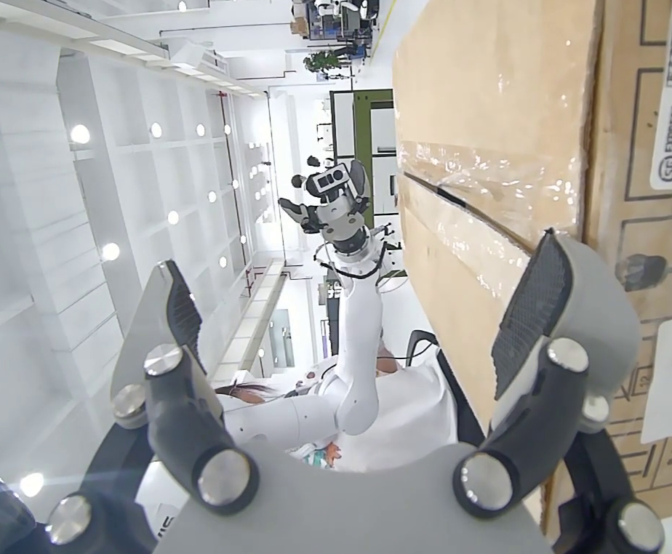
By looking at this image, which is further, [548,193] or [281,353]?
[281,353]

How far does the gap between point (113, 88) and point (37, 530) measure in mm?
5548

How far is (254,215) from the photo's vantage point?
6.924 metres

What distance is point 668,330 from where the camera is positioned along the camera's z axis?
94 mm

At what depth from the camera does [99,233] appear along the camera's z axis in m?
4.733

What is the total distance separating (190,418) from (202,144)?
7002mm

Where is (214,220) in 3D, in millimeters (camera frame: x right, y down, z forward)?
(-2289, -1033, 6545)

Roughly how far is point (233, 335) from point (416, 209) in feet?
21.654

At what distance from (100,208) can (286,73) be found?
381.3cm

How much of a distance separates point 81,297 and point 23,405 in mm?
1257

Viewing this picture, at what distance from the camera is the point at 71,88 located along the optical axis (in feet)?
13.672

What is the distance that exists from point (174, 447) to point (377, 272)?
1.774 feet

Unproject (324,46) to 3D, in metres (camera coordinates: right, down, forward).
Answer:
(-0.234, -3.542, 5.023)

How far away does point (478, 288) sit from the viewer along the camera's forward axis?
0.571 feet

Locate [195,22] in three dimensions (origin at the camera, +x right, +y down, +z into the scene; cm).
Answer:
(-206.6, -363.2, 468.5)

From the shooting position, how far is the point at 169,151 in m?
5.476

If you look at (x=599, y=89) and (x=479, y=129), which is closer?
(x=599, y=89)

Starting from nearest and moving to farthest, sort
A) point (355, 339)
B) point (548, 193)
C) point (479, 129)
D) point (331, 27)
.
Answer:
point (548, 193)
point (479, 129)
point (355, 339)
point (331, 27)

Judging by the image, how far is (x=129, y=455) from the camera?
80mm

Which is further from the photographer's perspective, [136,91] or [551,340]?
[136,91]

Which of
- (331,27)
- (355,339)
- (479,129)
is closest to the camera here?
(479,129)

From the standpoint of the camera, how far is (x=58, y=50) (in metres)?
3.913

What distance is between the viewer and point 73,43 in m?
3.931
